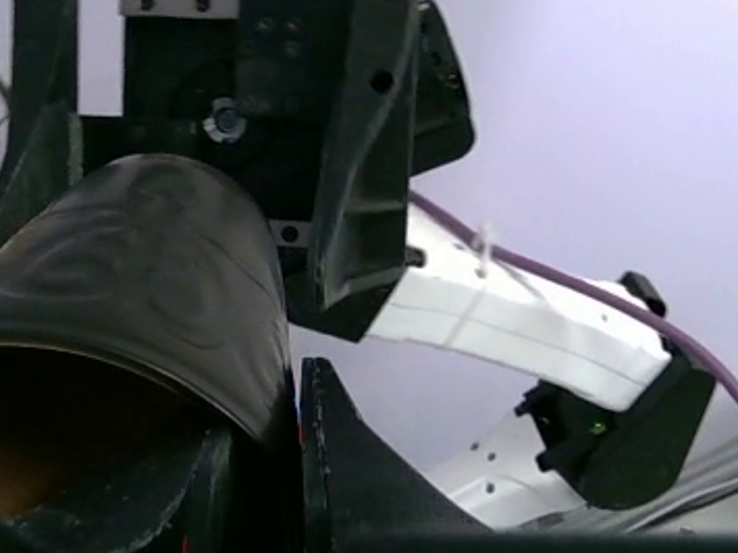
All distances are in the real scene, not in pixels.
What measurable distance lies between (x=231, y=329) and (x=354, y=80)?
0.498 feet

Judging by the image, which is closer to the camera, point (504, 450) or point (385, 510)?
point (385, 510)

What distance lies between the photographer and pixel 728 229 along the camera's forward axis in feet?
2.744

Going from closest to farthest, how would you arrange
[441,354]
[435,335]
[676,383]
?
[435,335] < [676,383] < [441,354]

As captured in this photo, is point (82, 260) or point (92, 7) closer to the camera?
point (82, 260)

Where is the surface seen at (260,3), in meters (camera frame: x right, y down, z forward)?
(-0.037, -0.092, 0.272)

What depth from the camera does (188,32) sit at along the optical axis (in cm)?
29.0

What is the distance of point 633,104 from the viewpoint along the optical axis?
31.25 inches

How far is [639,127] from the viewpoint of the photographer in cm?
80.2

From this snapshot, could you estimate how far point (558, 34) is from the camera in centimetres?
77.2

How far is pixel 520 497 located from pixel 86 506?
19.43 inches

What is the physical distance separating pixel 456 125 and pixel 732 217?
0.564m

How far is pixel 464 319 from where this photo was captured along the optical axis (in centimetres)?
43.4

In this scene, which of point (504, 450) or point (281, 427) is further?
point (504, 450)

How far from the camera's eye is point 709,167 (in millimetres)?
814

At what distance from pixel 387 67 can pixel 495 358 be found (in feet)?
0.794

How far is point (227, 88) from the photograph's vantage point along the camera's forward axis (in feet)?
0.955

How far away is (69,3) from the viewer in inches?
10.29

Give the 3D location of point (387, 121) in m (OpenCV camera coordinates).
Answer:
(0.006, -0.050, 0.263)

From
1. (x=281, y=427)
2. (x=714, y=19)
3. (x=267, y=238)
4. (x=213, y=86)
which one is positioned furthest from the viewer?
(x=714, y=19)

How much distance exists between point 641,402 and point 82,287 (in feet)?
1.430

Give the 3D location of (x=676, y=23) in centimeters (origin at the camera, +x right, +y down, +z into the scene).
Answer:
(28.2, -23.3, 76.7)

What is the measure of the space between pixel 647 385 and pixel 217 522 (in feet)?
1.476
